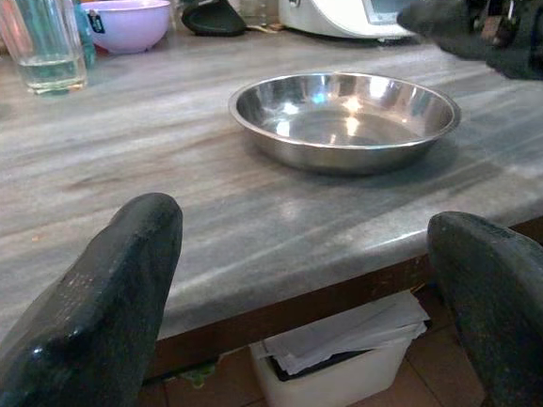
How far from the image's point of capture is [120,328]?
0.211 feet

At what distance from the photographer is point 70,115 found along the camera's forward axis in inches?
12.68

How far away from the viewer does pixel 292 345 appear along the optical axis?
64.0 centimetres

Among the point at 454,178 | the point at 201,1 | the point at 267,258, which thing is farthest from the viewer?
the point at 201,1

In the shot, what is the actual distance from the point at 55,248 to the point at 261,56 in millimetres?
378

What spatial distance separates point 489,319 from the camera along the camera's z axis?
7.4cm

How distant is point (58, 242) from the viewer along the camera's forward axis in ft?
0.569

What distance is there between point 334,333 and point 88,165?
539 mm

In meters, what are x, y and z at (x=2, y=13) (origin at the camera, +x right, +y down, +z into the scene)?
(-0.241, -0.170, 0.341)

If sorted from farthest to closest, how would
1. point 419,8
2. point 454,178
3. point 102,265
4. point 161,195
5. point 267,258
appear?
point 419,8 → point 454,178 → point 267,258 → point 161,195 → point 102,265

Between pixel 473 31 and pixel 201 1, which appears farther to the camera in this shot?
pixel 201 1

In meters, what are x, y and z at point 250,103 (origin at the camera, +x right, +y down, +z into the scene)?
(-0.015, -0.073, 0.278)

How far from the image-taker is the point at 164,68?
447 mm

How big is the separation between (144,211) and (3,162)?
8.76 inches

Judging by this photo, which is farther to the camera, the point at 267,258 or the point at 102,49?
the point at 102,49

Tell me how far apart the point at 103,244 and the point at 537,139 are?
0.904 ft

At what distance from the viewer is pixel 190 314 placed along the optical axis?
0.489 ft

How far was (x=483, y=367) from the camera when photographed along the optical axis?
7.6 centimetres

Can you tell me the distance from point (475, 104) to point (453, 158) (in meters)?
0.104

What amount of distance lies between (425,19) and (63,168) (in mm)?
252

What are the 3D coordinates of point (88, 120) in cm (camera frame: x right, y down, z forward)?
(-14.8, -6.7, 30.9)

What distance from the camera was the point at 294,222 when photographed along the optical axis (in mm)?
183

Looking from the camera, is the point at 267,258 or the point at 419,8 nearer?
the point at 267,258
